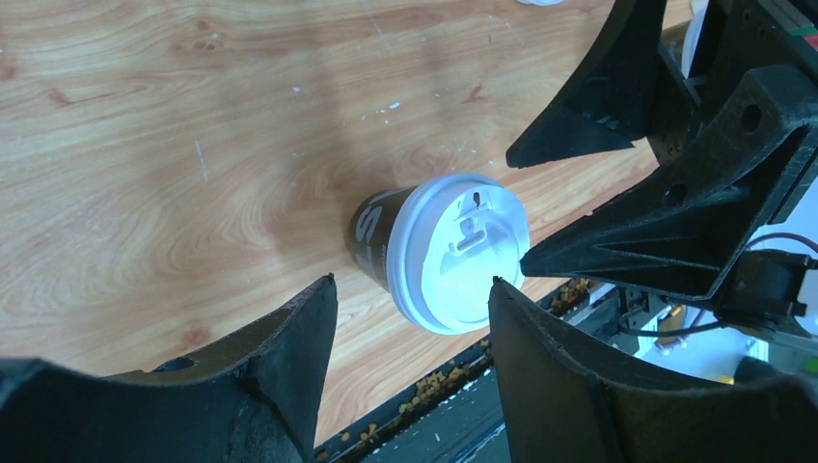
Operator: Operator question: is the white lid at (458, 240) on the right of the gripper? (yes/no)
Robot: Yes
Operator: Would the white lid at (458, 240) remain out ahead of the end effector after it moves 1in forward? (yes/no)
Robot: Yes
